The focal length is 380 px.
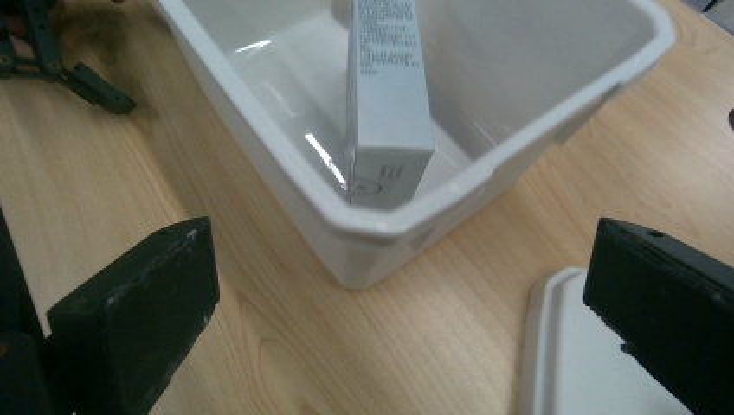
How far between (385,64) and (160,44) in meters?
0.227

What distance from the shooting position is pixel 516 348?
0.224 m

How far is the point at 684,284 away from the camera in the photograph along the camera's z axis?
2.46 inches

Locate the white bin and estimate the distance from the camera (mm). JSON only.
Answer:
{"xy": [260, 130], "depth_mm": 136}

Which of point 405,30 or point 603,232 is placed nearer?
point 603,232

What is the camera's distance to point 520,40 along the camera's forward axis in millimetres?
225

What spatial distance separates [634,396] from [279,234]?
219 millimetres

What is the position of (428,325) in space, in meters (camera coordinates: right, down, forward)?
(0.037, 0.072, 0.227)

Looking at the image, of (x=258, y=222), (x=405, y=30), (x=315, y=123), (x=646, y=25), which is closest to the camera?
(x=646, y=25)

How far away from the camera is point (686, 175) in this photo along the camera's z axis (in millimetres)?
286

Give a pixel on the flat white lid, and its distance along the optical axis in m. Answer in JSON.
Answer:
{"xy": [561, 363], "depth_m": 0.196}

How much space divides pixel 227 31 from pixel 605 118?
309mm

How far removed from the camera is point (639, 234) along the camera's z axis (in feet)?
0.240

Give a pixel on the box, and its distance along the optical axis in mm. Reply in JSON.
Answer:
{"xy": [388, 104], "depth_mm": 177}

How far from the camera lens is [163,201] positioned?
25.1 cm

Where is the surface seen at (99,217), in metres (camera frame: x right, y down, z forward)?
(-0.174, 0.006, 0.243)

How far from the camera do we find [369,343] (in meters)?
0.220

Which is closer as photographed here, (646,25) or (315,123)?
(646,25)

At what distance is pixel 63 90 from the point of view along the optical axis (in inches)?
11.16

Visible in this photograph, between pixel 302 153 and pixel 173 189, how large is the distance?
0.296ft
